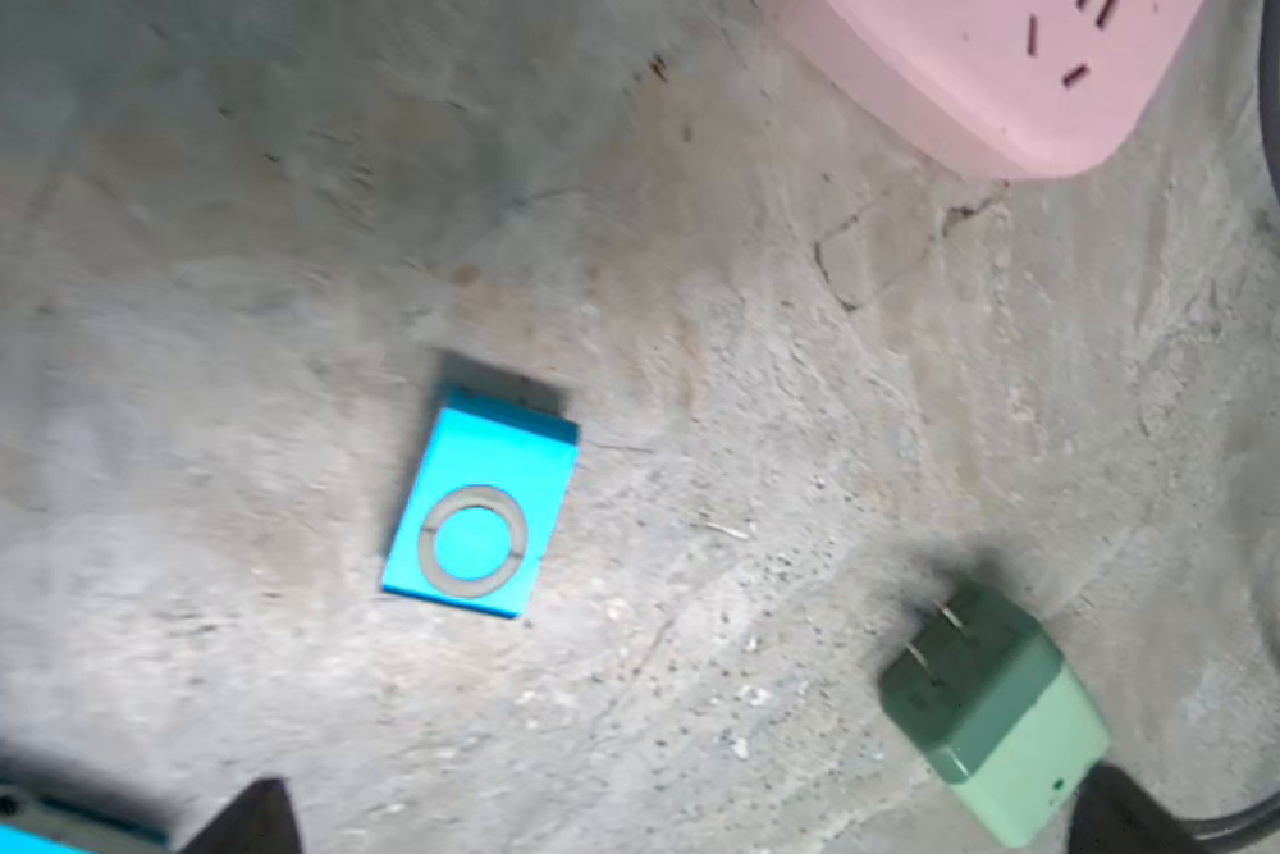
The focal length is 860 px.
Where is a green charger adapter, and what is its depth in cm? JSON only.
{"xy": [987, 702], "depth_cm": 20.4}
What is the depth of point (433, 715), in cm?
18.6
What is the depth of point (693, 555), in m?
0.201
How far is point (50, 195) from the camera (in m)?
0.151
